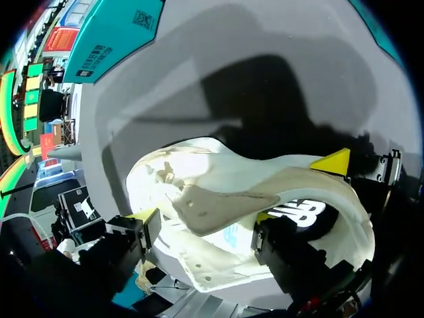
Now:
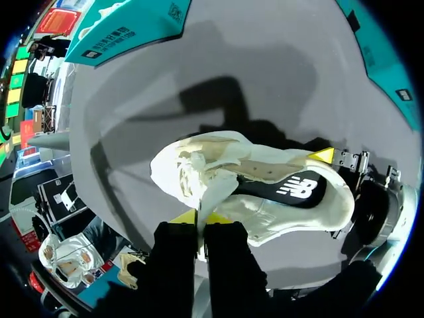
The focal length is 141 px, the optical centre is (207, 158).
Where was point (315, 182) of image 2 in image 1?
[323, 204]
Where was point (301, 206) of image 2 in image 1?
[302, 236]
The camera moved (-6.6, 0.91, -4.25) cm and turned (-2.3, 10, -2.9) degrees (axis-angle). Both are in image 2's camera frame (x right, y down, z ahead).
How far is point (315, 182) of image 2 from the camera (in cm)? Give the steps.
Match in image 1: (323, 204)
Lens distortion: too large to triangulate
Estimated depth ≈ 14.8 cm
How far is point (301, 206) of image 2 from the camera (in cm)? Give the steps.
Match in image 1: (302, 236)
Lens distortion: too large to triangulate
Estimated depth ≈ 16.0 cm
